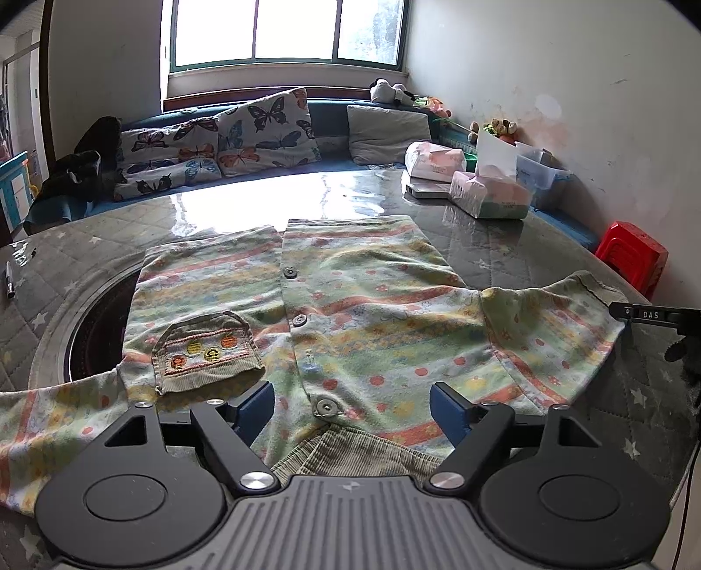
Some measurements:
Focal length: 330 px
> Taking depth into account, what's the distance between the pastel striped button shirt @ x=377, y=307 and the quilted table @ x=504, y=250? Reply in plain English.
Roughly 23.9 cm in a straight line.
> What distance separates the corduroy collar @ x=351, y=452 from the camera? Reply in plain English.
Around 17.2 cm.
> Could you estimate how far the quilted table @ x=504, y=250 is from the camera? Reply in plain English.
Approximately 40.2 cm.
> Who is nearer to the camera, the corduroy pocket @ x=206, y=351 or the surface at x=461, y=306? Reply in plain English.
The corduroy pocket @ x=206, y=351 is nearer the lens.
> How far away does the pastel striped button shirt @ x=377, y=307 sit from the point where this was shot? Reply in plain English.
Roughly 27.1 cm from the viewpoint.
> Along the viewing direction, how far away is the surface at x=192, y=98? Reply in plain English.
Depth: 162.2 cm.
> Less than 300 cm from the camera: is that where the surface at x=594, y=149 is? (yes/no)
Yes
